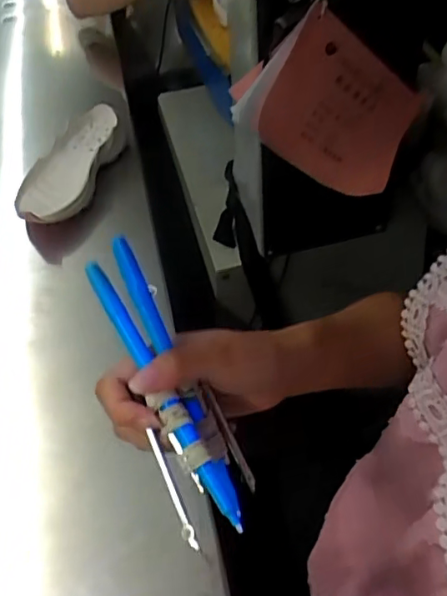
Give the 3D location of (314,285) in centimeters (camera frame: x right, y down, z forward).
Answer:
(12.4, -1.7, 75.2)

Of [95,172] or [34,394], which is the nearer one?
[34,394]

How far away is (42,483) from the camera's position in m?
0.501

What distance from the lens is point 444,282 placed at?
0.401 metres

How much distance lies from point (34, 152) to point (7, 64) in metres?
0.146

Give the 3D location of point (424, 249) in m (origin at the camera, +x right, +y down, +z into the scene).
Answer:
(0.282, -0.068, 0.778)

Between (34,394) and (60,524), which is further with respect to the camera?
(34,394)

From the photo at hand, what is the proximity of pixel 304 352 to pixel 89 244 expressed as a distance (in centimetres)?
44.6

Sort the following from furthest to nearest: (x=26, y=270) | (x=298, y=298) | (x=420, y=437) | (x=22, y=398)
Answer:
(x=298, y=298) → (x=26, y=270) → (x=22, y=398) → (x=420, y=437)

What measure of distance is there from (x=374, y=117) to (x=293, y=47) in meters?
0.124

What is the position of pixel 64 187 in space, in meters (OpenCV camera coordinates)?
(-0.209, -0.145, 0.745)

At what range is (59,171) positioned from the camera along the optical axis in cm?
74.8

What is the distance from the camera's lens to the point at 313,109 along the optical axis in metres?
0.525

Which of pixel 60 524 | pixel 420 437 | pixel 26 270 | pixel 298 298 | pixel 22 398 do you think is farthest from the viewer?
pixel 298 298

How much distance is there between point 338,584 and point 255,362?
10.99 inches

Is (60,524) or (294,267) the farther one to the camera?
(294,267)

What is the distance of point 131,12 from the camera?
928 mm

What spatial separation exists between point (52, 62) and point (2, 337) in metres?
0.753

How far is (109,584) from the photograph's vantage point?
444 millimetres

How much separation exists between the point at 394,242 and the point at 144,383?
1.807 ft

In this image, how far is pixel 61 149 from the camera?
2.495 feet

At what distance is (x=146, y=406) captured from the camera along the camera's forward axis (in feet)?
0.970

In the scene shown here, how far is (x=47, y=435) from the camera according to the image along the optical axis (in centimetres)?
52.8
